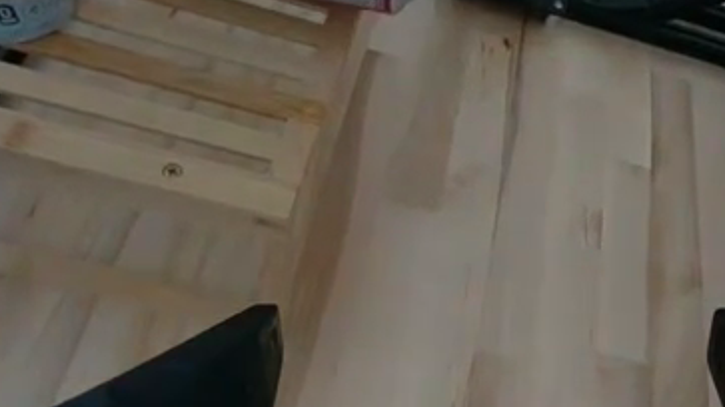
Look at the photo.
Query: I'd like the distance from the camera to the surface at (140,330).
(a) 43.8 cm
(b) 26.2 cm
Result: (a)
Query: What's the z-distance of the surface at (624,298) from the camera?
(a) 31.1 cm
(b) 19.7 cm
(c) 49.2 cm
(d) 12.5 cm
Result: (c)
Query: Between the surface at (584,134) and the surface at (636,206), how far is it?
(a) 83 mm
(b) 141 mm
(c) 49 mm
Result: (a)
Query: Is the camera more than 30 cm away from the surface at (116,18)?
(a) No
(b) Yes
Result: (b)
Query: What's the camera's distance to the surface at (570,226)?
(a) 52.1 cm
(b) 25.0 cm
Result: (a)
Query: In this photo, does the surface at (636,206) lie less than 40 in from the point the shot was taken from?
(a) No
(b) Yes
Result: (b)
